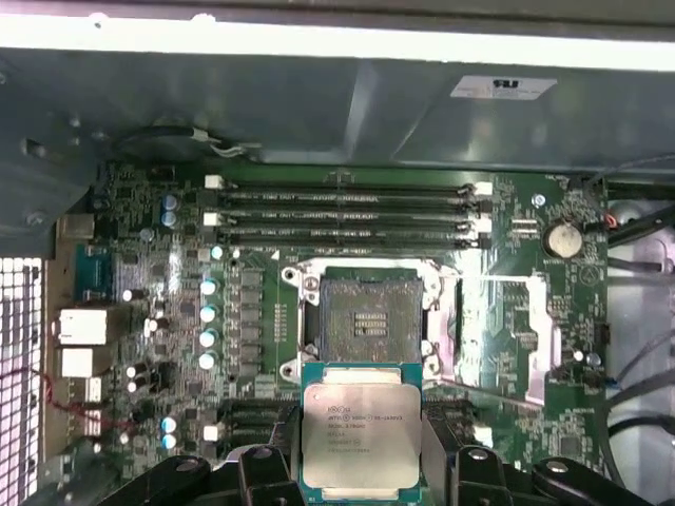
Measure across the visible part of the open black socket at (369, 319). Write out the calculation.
Physical size ≈ 5.9 cm
Edges: (319, 319), (422, 321)
Apparent size = √((422 − 319)² + (321 − 319)²) = 103 px
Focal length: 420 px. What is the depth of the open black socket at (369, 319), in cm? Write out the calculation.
Distance from the camera = focal length × physical size ÷ apparent size = 420 × 5.9 ÷ 103 = 24.1 cm
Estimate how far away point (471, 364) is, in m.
0.245
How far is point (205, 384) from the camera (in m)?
0.239
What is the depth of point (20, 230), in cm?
17.1
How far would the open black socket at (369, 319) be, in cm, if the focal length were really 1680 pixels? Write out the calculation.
Distance from the camera = focal length × physical size ÷ apparent size = 1680 × 5.9 ÷ 103 = 96.2 cm
